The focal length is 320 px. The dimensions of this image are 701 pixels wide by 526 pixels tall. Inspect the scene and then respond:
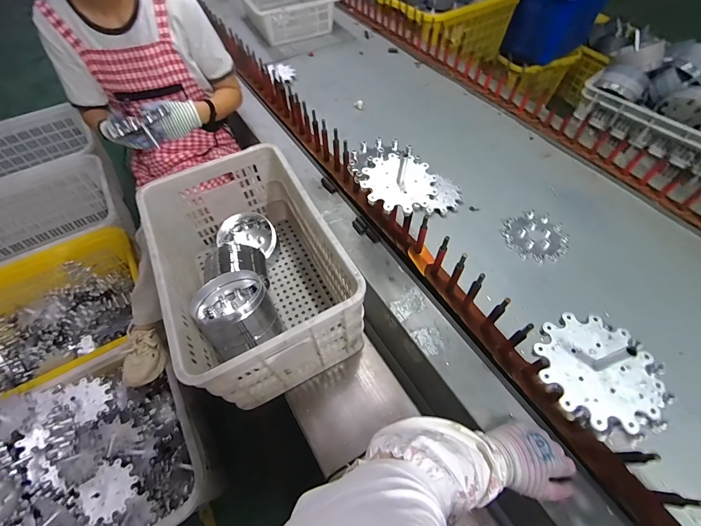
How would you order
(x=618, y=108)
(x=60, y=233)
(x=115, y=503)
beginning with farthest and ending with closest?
(x=60, y=233) > (x=618, y=108) > (x=115, y=503)

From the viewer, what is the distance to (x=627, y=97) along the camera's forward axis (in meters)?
1.11

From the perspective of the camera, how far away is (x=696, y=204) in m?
0.80

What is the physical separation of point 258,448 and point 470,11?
2.40 meters

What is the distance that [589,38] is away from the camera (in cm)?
200.0

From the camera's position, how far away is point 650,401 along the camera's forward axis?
39.4 cm

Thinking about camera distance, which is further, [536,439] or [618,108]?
[618,108]

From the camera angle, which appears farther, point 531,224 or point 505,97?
point 505,97

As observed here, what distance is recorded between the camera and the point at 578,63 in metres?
2.02

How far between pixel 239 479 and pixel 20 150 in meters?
2.37

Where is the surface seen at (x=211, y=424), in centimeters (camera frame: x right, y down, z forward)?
(-57.9, 67.1, 134.6)

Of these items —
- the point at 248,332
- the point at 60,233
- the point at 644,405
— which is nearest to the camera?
the point at 644,405

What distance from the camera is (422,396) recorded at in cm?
74.2

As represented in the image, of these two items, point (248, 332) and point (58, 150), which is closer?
point (248, 332)

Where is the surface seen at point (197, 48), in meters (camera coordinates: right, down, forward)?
(-0.413, -0.578, 0.877)

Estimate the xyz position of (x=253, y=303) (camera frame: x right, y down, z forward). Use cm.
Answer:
(-21.3, 8.9, 71.1)

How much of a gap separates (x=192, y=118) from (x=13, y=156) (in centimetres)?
207.5

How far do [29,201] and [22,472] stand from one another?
1545 mm

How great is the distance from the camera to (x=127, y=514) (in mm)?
983

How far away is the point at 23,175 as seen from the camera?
1728 mm

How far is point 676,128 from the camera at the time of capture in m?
1.02

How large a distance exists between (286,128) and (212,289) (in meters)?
0.59

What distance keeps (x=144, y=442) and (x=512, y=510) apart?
1040 mm
